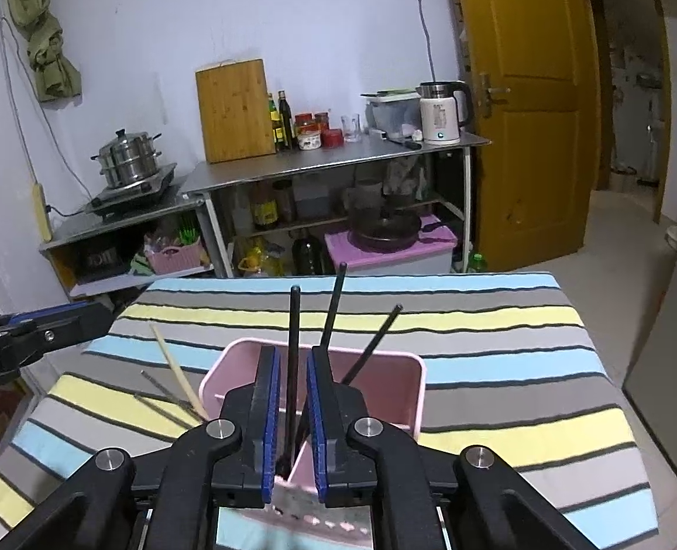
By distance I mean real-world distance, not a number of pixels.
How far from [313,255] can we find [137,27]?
1.39 meters

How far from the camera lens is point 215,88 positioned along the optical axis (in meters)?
1.35

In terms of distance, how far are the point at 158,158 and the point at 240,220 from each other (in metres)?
0.51

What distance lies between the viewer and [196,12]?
1186 mm

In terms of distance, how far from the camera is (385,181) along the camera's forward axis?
1573 mm

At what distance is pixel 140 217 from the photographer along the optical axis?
1110mm

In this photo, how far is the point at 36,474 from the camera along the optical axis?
26.7 cm

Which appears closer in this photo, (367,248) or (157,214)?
(157,214)

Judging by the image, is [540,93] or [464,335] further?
[540,93]

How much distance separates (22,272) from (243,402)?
142.0 centimetres

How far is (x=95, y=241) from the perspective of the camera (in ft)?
4.19

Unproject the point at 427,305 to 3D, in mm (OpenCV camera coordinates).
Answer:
(129, 43, 510)

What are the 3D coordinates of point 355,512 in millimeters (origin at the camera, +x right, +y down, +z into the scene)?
(16, 152, 195)

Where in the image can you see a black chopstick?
(292, 343)

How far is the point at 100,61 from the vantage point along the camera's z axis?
1169 millimetres

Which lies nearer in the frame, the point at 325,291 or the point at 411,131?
the point at 325,291

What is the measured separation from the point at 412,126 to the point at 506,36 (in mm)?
613

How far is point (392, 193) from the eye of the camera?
5.219 feet
